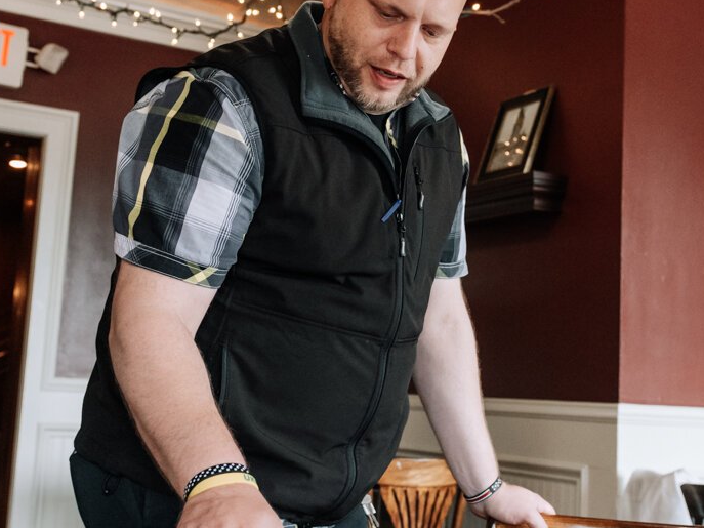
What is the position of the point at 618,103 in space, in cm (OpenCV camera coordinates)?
(89, -54, 345)

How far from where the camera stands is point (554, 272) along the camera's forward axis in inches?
144

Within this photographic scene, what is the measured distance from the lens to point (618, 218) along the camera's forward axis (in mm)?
3398

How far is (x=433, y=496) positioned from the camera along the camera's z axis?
10.9ft

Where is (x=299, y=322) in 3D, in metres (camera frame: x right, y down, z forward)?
(-0.07, 0.07, 1.34)

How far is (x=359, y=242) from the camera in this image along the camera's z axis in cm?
136

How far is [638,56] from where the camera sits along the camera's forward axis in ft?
11.4

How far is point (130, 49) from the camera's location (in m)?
5.15

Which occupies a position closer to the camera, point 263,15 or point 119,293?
point 119,293

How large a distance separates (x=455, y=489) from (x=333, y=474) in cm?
213

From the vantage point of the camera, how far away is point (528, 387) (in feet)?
12.2

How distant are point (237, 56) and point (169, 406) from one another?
1.59ft

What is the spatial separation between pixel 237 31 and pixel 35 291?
1642mm

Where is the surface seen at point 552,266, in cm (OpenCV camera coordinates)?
(71, 1, 367)

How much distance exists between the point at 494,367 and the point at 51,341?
213cm

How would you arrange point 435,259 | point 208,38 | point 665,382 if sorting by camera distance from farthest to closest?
point 208,38 > point 665,382 > point 435,259

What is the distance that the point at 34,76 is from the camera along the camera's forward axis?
4927mm

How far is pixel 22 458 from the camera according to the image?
4.73m

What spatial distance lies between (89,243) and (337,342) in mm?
3887

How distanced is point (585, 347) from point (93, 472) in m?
2.39

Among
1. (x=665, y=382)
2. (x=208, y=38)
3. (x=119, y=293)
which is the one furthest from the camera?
(x=208, y=38)

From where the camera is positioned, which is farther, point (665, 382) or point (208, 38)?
point (208, 38)
